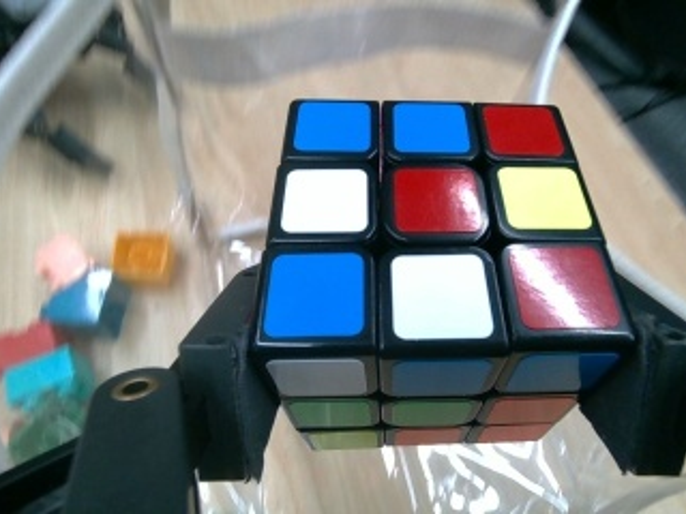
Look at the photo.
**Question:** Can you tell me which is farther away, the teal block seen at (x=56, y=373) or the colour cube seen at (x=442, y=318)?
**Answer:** teal block

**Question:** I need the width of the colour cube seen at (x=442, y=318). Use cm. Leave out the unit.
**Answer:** 5.6

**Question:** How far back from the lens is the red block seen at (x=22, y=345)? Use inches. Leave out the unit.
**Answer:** 9.7

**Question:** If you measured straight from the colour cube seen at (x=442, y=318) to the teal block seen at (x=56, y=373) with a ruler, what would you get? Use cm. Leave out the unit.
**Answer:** 25.5

